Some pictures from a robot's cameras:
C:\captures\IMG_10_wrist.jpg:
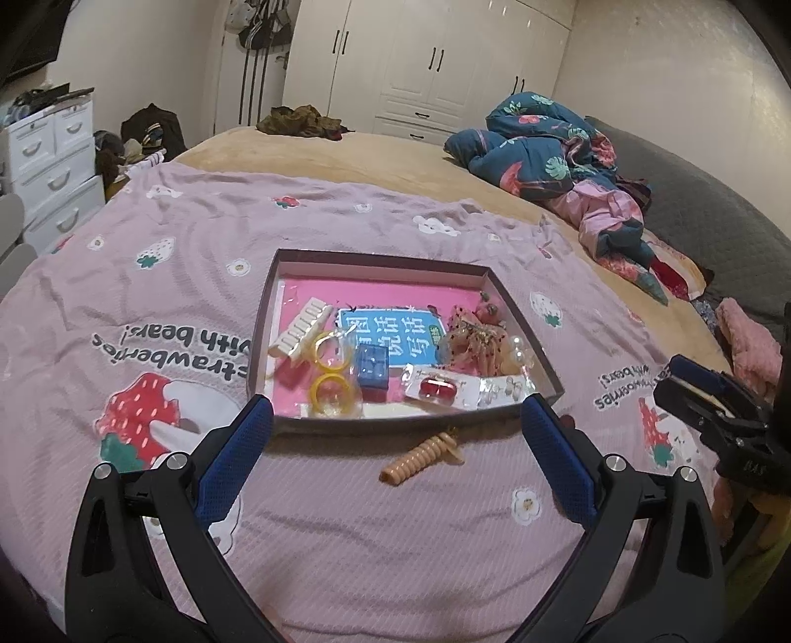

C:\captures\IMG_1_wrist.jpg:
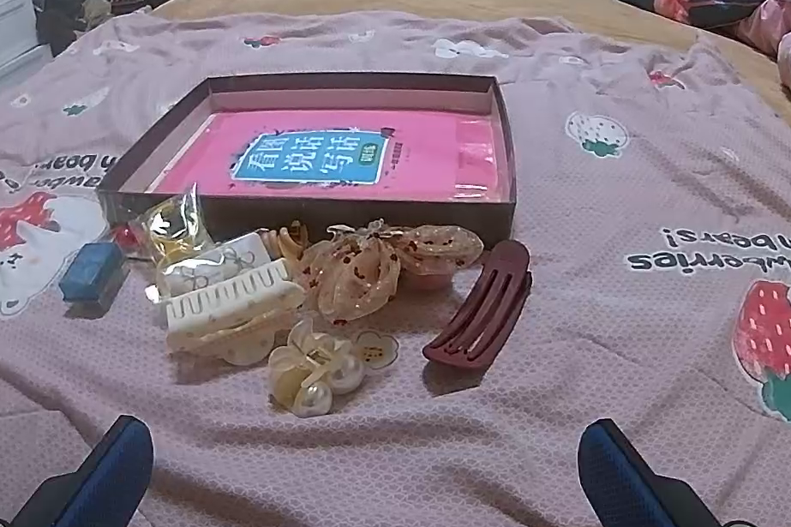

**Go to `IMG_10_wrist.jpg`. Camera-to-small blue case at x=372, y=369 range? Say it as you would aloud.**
Twenty-seven centimetres

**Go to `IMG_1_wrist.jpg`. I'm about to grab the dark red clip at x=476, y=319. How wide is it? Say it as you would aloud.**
Three centimetres

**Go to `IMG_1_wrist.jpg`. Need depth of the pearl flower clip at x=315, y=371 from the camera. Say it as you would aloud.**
Twenty-four centimetres

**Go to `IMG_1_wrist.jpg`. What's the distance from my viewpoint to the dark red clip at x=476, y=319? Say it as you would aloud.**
Twenty-eight centimetres

